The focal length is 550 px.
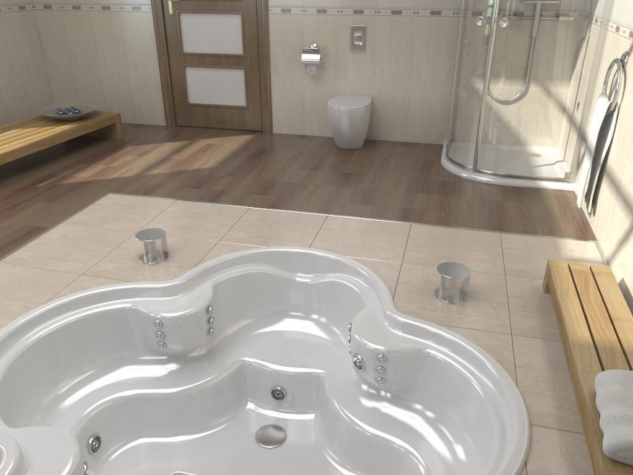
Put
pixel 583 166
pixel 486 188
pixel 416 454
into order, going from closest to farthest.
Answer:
pixel 416 454
pixel 583 166
pixel 486 188

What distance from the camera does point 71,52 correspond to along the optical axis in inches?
203

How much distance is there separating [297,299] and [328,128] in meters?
2.33

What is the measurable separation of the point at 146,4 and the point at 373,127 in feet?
7.42

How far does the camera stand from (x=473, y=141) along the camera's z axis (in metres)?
3.82

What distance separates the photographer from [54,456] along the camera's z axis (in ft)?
5.68

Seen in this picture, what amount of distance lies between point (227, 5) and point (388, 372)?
3614 mm

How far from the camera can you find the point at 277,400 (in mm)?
2686

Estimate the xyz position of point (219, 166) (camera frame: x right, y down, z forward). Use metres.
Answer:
(-0.73, -0.54, 4.15)

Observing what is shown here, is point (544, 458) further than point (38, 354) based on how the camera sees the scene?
No

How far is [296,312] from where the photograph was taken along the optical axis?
9.68 feet

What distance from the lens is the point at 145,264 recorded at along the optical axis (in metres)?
2.76

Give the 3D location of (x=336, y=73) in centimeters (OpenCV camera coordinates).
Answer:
(17, -139, 463)

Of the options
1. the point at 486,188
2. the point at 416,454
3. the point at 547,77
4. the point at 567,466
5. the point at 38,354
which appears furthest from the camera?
the point at 486,188

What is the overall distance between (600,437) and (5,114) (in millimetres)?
5155

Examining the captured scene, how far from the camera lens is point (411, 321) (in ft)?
7.48

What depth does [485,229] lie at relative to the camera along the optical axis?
3.12 meters

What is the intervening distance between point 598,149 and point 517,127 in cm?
62

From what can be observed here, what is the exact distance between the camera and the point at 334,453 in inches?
96.9

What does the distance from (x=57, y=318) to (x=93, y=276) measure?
0.31 meters

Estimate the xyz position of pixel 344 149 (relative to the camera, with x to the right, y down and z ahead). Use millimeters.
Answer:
(228, -730, 4545)

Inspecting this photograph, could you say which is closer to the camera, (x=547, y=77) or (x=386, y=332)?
(x=386, y=332)

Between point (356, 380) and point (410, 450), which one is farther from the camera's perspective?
point (356, 380)
